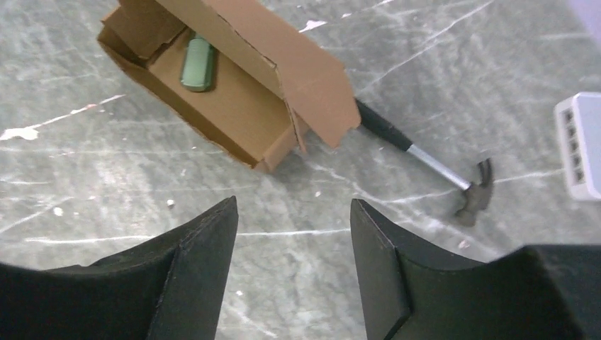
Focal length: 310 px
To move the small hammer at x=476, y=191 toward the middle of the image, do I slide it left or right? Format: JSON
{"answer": "left"}
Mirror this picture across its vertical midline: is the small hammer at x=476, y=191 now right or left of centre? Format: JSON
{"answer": "left"}
